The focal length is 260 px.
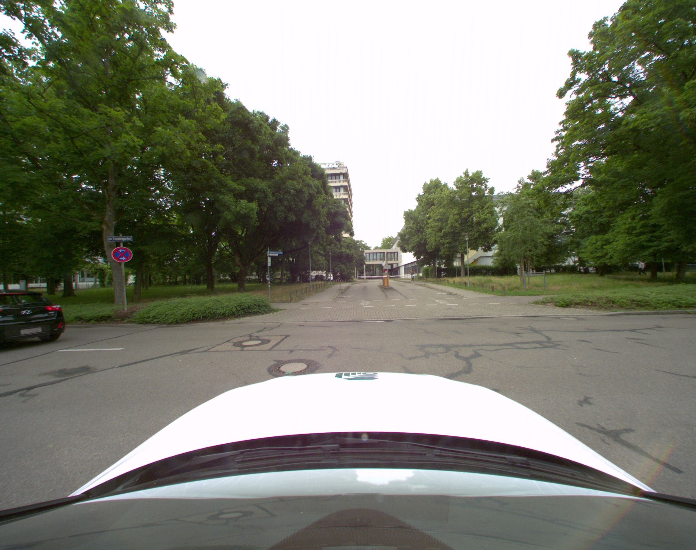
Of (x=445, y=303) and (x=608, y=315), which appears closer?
(x=608, y=315)

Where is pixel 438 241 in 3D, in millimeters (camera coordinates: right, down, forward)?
(9519, -3560, 28971)

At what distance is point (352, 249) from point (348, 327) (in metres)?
43.2

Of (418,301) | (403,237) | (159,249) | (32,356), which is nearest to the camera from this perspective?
(32,356)

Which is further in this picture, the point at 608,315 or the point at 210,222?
the point at 210,222

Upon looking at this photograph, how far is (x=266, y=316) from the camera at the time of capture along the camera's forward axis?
10.6m

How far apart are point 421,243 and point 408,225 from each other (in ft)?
9.96

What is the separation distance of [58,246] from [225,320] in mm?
12576

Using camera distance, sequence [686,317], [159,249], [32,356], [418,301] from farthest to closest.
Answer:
[159,249], [418,301], [686,317], [32,356]

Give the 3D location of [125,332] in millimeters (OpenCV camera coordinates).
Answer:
(-7357, 1869, 8419)

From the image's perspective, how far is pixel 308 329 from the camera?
7.74 meters

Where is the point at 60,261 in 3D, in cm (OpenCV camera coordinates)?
(-1687, -67, 1500)

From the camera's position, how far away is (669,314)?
8875 mm

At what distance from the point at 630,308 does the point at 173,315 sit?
16999 millimetres

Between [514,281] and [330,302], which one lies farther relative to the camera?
[514,281]

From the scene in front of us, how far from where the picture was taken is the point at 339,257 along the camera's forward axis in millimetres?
45807

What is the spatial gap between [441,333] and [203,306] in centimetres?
864

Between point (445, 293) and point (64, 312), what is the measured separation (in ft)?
57.2

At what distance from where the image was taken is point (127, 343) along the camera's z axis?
21.8 ft

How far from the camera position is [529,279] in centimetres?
2093

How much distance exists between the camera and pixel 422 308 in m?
11.2

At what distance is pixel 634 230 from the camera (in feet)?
57.6

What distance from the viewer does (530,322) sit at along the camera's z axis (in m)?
7.87
